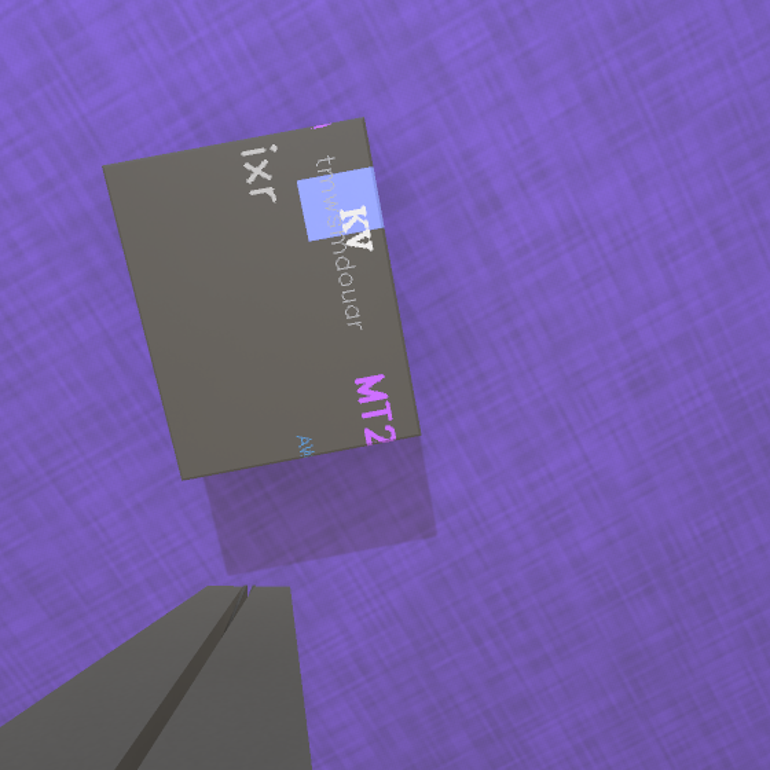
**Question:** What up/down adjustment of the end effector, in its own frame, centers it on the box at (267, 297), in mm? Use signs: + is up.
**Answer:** +63

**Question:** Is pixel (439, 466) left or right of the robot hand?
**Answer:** right

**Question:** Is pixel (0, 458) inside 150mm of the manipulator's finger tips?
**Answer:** Yes

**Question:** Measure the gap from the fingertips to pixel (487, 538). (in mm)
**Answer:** 99

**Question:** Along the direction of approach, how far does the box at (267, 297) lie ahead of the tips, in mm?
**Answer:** 49

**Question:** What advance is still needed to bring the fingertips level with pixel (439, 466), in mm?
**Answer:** 74

